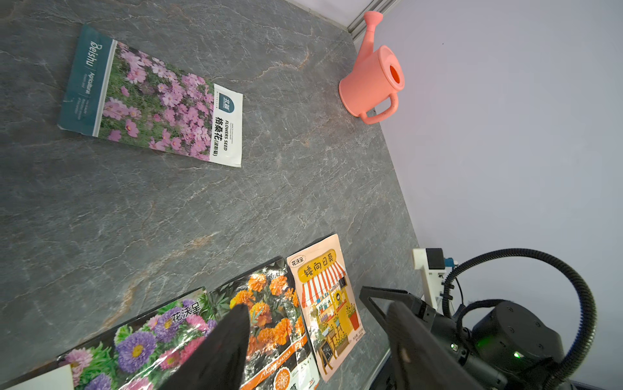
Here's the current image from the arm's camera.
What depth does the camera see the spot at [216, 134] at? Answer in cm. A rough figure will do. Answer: 30cm.
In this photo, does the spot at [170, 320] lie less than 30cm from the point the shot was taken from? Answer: Yes.
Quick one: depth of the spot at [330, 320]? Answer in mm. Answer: 349mm.
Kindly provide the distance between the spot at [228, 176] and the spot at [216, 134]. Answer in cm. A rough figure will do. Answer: 6cm.
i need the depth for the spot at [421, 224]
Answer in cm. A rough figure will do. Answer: 67cm.
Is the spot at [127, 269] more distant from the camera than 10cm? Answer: Yes.
